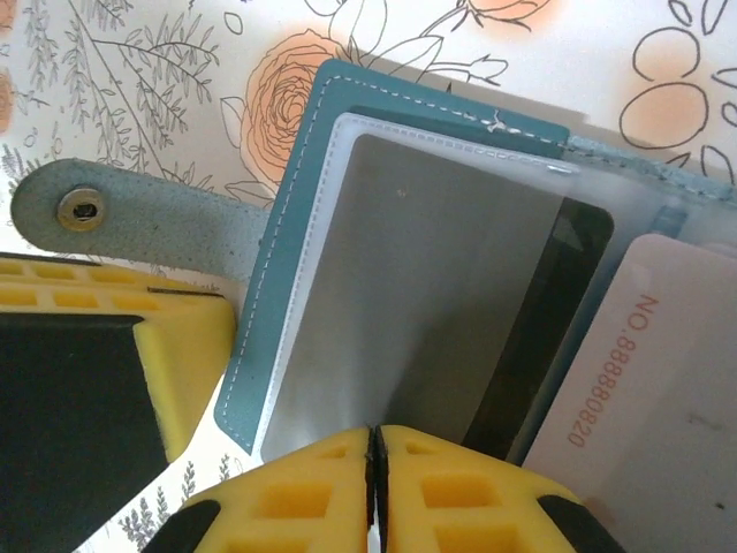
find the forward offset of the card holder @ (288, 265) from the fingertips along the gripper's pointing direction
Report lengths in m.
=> 0.032 m more.
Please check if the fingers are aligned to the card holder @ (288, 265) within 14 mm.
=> no
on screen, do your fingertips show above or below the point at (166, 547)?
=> The fingertips appear above the point at (166, 547) in the image.
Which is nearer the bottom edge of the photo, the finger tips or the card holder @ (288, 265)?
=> The finger tips are closer to the bottom edge than the card holder @ (288, 265).
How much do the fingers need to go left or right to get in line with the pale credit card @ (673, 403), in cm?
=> Maybe 4.3 cm right.
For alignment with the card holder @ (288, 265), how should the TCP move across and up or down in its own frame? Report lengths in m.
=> Go 0.021 m left and 0.027 m up.
